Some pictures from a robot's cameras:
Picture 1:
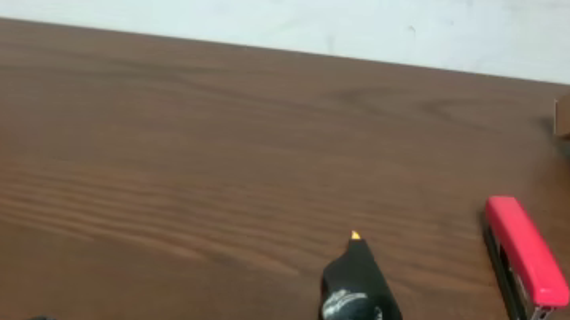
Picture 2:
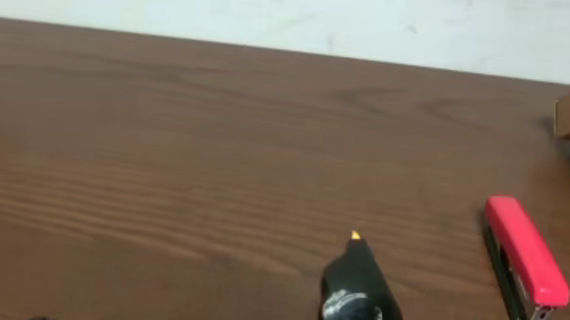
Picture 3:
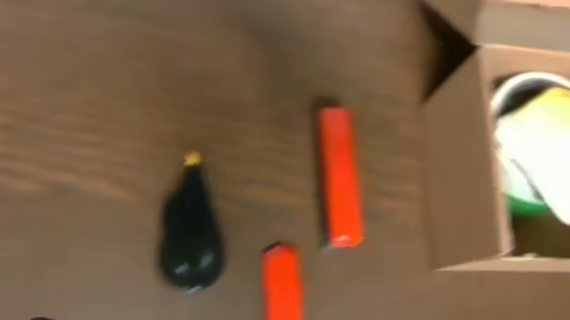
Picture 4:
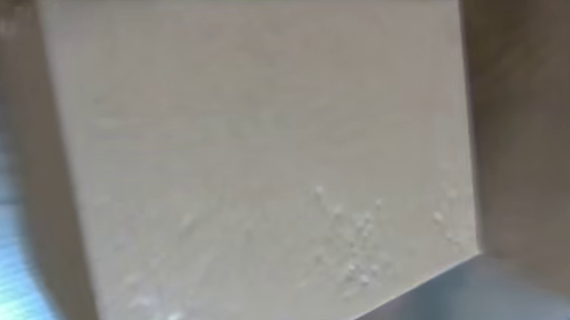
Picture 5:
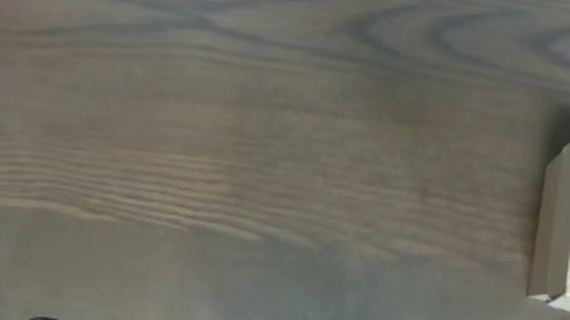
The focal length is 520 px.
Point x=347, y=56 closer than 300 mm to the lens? No.
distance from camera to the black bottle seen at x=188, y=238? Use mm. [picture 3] 339
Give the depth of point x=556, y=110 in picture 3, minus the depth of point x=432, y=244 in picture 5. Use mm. -178
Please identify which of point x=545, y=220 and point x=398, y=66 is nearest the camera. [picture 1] point x=545, y=220
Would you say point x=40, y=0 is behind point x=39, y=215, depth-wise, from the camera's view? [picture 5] Yes.
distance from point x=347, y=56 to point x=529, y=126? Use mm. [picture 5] 208
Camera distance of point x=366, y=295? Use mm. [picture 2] 280
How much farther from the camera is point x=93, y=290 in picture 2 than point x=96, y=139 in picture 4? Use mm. 153
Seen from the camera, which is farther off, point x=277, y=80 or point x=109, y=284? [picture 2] point x=277, y=80
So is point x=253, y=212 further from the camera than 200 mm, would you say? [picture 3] Yes.
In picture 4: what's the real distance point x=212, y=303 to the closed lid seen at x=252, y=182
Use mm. 47
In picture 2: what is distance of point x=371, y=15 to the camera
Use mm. 582
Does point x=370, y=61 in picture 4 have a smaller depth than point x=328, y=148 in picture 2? Yes.
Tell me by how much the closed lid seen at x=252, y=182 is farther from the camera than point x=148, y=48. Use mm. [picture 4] 38
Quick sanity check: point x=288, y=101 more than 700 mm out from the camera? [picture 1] No.
